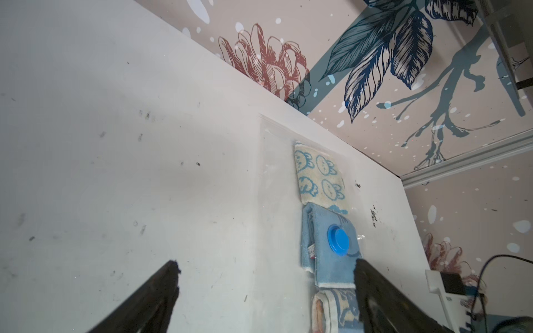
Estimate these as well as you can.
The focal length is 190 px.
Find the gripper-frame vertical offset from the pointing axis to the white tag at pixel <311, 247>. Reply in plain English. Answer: In the gripper frame, the vertical correction needed to align with the white tag at pixel <311, 247> is 18.8 centimetres down.
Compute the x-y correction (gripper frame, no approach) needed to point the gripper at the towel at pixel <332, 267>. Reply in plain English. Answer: Aligning the claw with the towel at pixel <332, 267> in the end effector's frame takes 11.8 centimetres right and 21.4 centimetres down.
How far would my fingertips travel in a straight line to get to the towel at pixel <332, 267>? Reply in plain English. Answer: Measured from the fingertips, the towel at pixel <332, 267> is 28.8 centimetres away.
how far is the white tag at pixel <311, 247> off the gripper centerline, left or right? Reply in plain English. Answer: Relative to the jaws, the side-to-side position of the white tag at pixel <311, 247> is 8.3 centimetres right.
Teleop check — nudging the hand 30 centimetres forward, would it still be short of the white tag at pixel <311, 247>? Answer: no
